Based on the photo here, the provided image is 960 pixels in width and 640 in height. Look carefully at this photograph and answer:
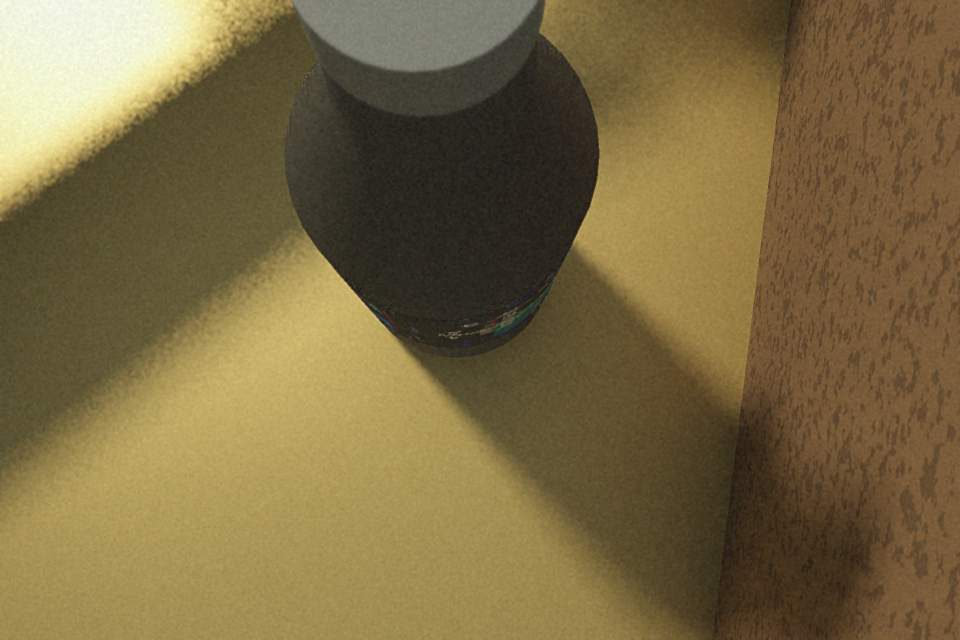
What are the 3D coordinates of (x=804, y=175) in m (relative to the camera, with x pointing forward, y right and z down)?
(0.310, 0.090, -0.040)

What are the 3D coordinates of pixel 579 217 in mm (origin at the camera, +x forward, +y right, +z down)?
(209, 19, -19)

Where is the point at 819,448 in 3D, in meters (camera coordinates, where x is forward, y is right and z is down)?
(0.261, 0.079, 0.030)

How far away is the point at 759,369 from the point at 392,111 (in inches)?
8.61

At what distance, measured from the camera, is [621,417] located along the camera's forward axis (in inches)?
13.61

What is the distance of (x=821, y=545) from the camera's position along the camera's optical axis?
24.9 cm

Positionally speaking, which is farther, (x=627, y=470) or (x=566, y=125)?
(x=627, y=470)

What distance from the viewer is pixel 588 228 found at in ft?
1.153

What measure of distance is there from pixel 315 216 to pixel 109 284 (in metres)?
0.170

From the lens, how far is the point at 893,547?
0.208m

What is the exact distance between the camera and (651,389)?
34.6 cm

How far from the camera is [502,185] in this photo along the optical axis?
178mm

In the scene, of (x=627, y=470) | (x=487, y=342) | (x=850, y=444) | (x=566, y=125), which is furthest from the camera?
(x=627, y=470)

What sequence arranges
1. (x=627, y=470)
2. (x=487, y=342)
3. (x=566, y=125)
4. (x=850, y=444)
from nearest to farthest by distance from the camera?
1. (x=566, y=125)
2. (x=850, y=444)
3. (x=487, y=342)
4. (x=627, y=470)

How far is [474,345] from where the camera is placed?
306mm

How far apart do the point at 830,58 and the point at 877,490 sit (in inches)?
5.22

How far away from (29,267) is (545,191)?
0.723 feet

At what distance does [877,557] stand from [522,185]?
102mm

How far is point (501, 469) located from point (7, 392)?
15.4 cm

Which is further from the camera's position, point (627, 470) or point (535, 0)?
point (627, 470)

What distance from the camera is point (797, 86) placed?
33.3 cm

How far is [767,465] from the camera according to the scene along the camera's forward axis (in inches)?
12.00
